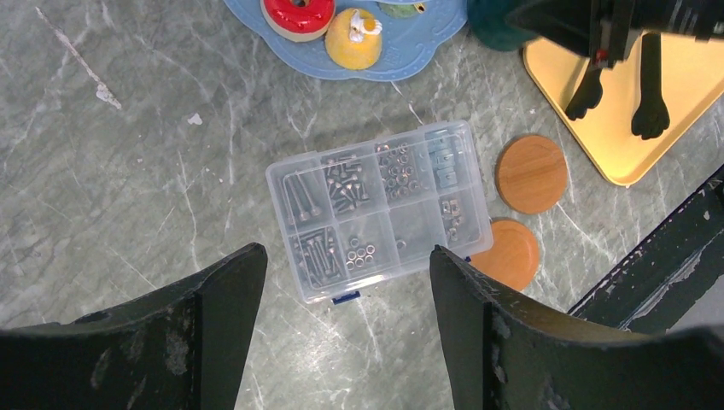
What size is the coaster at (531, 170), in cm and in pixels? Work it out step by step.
Physical size ≈ 8.9 cm
Opposite edges: (519, 138), (543, 210)
Apparent size = √((543 - 519)² + (210 - 138)²) = 76 px
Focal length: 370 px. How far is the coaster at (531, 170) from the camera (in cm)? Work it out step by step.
Depth = focal length · physical size / apparent size = 370 · 8.9 / 76 = 43.3 cm
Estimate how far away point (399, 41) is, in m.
0.381
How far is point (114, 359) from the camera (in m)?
0.059
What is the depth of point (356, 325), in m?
0.397
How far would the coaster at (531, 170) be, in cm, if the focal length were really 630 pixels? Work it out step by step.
Depth = focal length · physical size / apparent size = 630 · 8.9 / 76 = 73.8 cm
